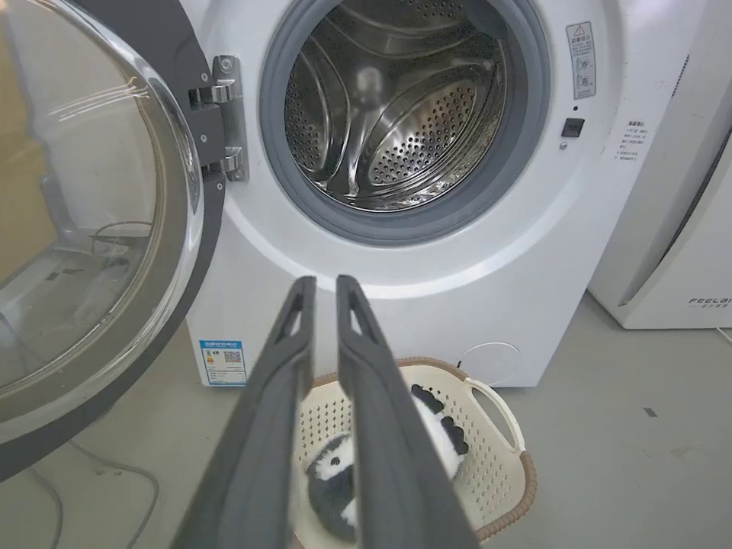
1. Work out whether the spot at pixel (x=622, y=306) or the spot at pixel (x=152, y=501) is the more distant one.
The spot at pixel (x=622, y=306)
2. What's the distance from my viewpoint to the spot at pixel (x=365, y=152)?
82.4 centimetres
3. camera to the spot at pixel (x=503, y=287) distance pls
56.8 centimetres
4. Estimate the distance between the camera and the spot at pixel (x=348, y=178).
85.8 centimetres
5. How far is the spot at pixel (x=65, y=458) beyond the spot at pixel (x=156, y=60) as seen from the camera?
25.7 centimetres
